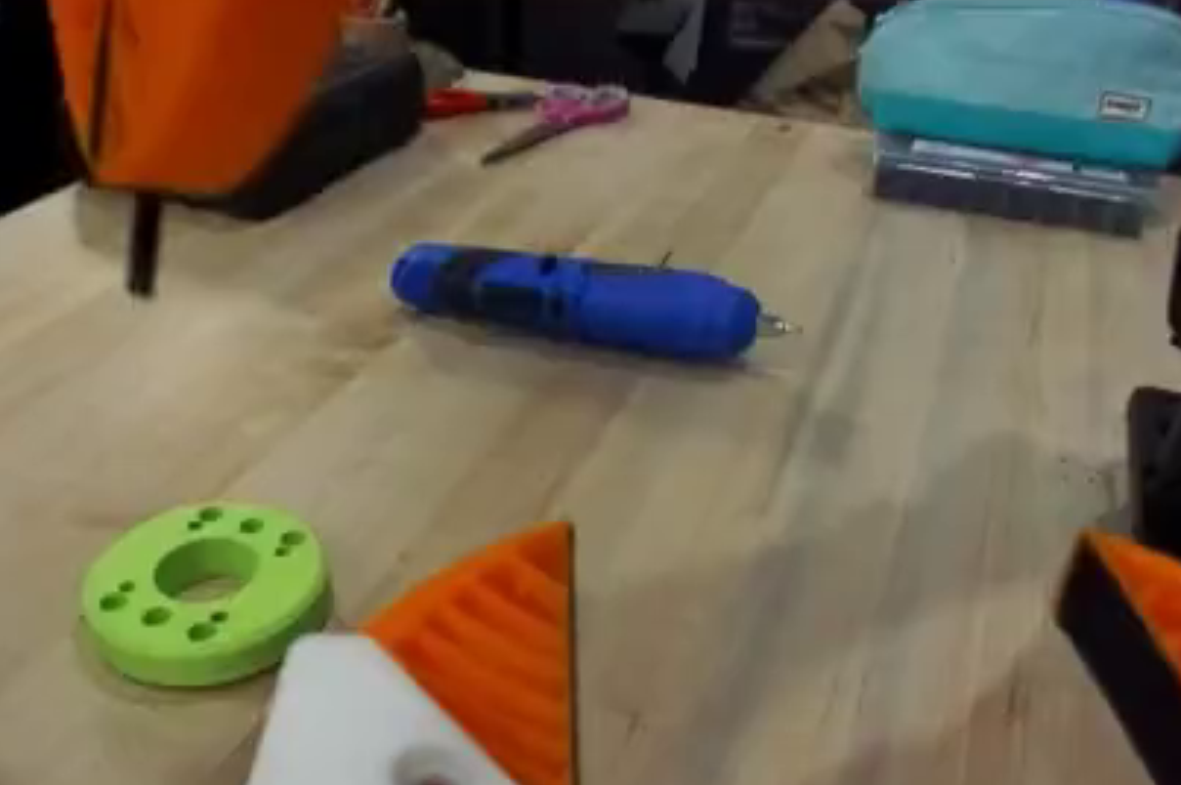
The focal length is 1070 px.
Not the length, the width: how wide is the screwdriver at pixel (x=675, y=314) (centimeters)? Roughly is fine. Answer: 4 centimeters.
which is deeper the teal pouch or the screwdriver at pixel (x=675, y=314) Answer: The teal pouch.
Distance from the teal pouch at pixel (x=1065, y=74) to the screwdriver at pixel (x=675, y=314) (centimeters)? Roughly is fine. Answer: 38 centimeters.
